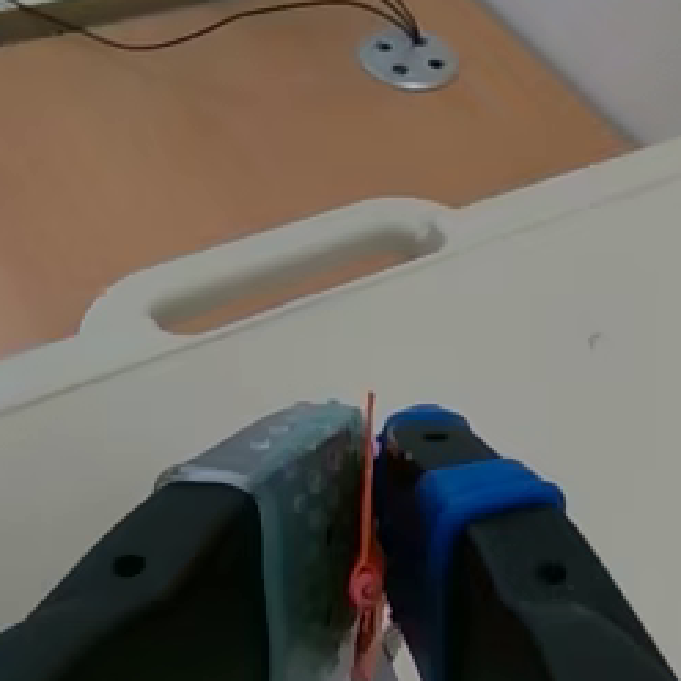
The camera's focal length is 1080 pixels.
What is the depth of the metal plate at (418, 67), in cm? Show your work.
Real size ≈ 7.2 cm
Opposite edges: (358, 52), (456, 68)
Apparent size = √((456 − 358)² + (68 − 52)²) = 99 px
Distance = focal length × real size ÷ apparent size = 1080 × 7.2 ÷ 99 = 78.5 cm
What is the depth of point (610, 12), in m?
0.757
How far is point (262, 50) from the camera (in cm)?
76.9
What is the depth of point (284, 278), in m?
0.363
